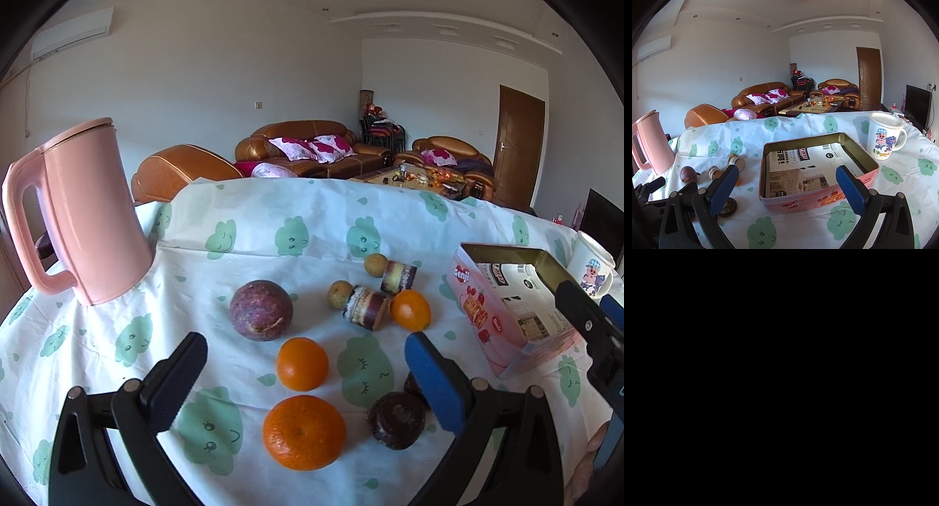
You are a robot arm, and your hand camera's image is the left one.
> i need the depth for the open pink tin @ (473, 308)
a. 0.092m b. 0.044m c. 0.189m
c. 0.189m
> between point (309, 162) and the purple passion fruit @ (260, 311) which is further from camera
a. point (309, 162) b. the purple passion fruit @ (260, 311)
a. point (309, 162)
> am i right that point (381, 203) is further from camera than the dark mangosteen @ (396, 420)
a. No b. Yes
b. Yes
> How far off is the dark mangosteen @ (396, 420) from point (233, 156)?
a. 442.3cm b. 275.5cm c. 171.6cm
b. 275.5cm
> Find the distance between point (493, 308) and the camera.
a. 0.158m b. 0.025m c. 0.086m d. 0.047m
a. 0.158m
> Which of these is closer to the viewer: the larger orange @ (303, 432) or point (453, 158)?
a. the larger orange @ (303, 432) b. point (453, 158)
a. the larger orange @ (303, 432)
